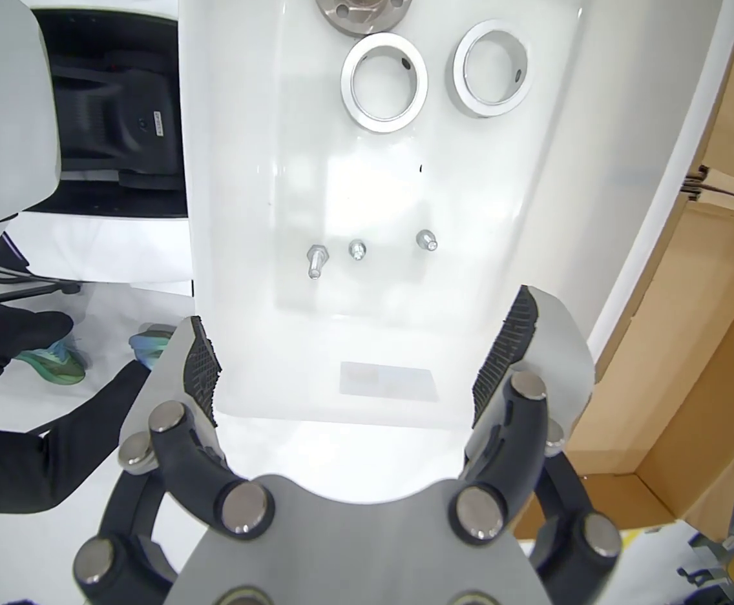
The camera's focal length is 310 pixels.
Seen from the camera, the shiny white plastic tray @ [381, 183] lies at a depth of 8 inches.
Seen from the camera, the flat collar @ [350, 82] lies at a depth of 7 inches.
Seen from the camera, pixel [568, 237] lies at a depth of 9 inches.
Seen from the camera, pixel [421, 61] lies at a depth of 7 inches.
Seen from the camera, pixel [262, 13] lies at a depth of 6 inches.
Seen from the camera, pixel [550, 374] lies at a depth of 3 inches.
